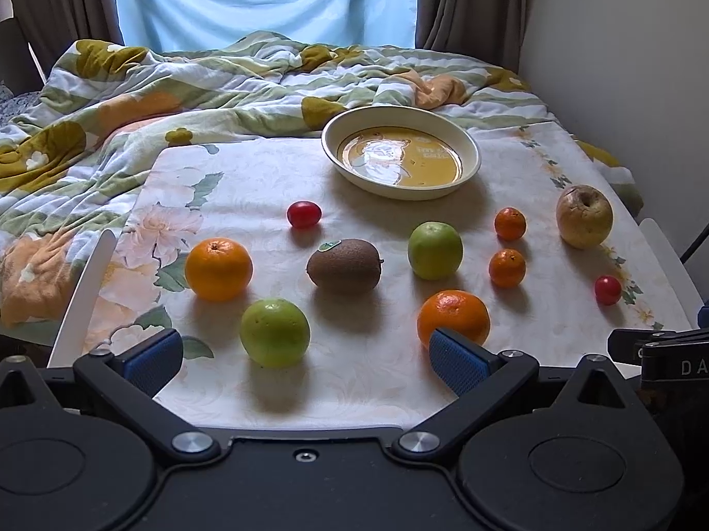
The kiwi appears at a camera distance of 31.0 cm.
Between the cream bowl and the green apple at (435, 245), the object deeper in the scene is the cream bowl.
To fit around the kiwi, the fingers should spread 6.1 cm.
